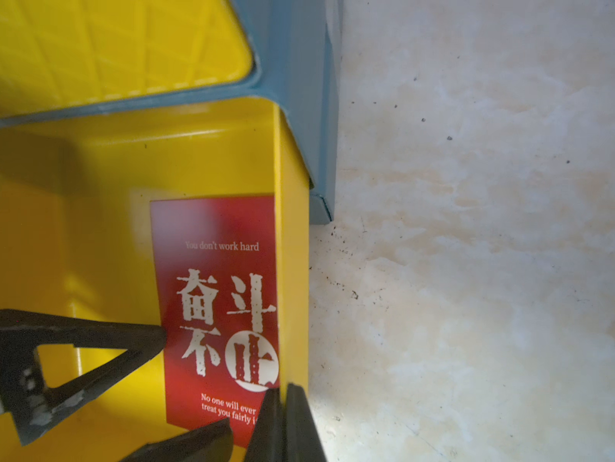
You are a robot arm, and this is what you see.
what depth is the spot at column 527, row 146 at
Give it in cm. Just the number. 19.5
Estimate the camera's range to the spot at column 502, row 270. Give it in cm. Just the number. 18.5
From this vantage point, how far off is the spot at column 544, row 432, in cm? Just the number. 16.6
